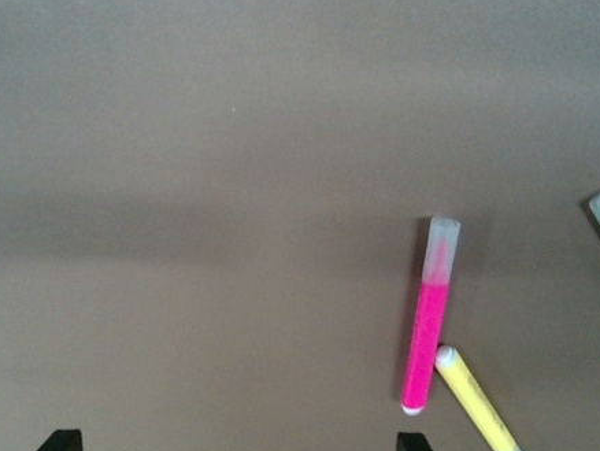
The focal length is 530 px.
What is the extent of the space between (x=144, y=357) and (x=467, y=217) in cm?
21.1

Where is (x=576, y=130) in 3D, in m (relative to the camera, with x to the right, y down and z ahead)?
(0.133, -0.045, 0.266)

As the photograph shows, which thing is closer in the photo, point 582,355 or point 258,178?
point 258,178

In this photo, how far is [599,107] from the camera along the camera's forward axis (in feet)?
0.856

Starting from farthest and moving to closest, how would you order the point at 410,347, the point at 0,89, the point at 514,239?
the point at 410,347 → the point at 514,239 → the point at 0,89

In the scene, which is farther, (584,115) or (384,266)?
(384,266)

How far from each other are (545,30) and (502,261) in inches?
4.63

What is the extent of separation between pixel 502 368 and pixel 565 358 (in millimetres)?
37

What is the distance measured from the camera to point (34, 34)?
24.7cm

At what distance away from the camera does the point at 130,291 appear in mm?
307

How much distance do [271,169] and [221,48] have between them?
63mm

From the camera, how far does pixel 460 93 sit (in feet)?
0.849

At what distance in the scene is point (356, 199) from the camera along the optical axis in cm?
28.2

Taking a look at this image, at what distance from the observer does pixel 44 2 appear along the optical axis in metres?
0.241

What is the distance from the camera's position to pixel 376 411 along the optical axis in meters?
0.346

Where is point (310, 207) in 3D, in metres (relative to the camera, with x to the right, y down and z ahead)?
(0.005, -0.009, 0.284)

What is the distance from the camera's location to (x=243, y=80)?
0.839 ft
